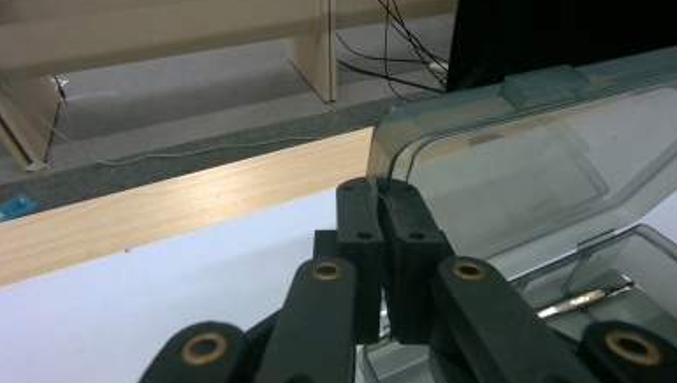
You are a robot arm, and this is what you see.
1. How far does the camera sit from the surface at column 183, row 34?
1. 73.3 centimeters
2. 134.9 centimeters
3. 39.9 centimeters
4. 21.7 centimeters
2. 134.9 centimeters
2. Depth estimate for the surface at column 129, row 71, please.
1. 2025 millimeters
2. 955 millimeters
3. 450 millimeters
1. 2025 millimeters
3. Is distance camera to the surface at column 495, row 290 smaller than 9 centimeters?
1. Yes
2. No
1. Yes
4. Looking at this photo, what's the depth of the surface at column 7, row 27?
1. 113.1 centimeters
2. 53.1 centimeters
1. 113.1 centimeters
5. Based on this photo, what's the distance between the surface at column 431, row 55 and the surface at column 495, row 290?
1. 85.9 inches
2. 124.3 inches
1. 85.9 inches
